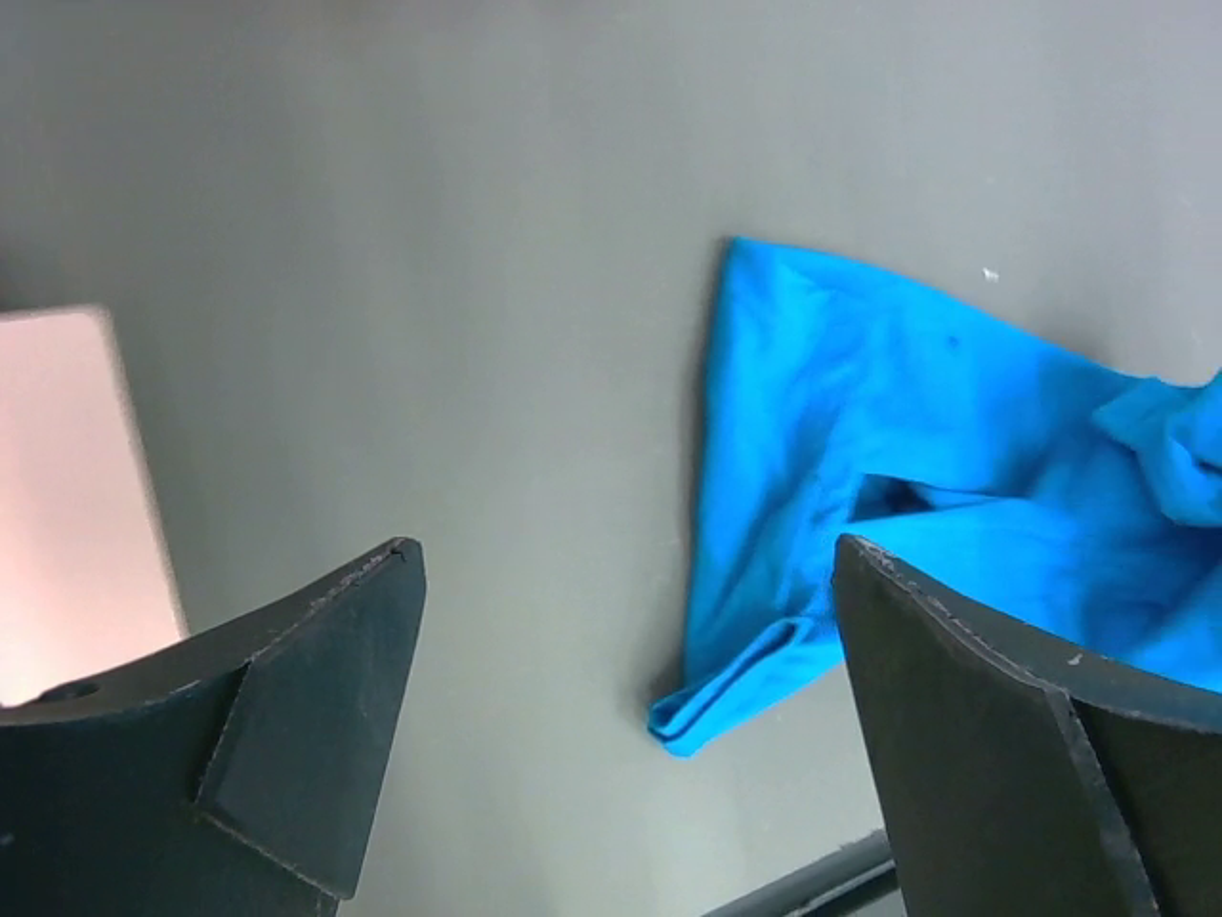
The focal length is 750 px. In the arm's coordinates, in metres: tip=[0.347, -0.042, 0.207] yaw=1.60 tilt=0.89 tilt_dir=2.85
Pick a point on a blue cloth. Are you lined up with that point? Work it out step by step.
Blue cloth: at (1041, 478)
Spot straight below the gripper: (476, 489)
Gap right in the image ≈ 0.302 m
Gap up in the image ≈ -0.003 m
Image right, in the arm's axes = (cos(yaw), sin(yaw)) = (cos(1.60), sin(1.60)) = (-0.029, 1.000)
Image up, in the arm's axes = (-sin(yaw), cos(yaw)) = (-1.000, -0.029)
Move = gap right × image right + gap up × image up = 0.302 × (-0.029, 1.000) + (-0.003) × (-1.000, -0.029) = (-0.006, 0.302) m
Target = tip + move = (0.347, -0.042) + (-0.006, 0.302) = (0.341, 0.260) m
Distance to move = √((-0.006)² + 0.302²) = 0.302 m
Lined up (within 0.02 m)? 0.302 ≥ 0.02, so no
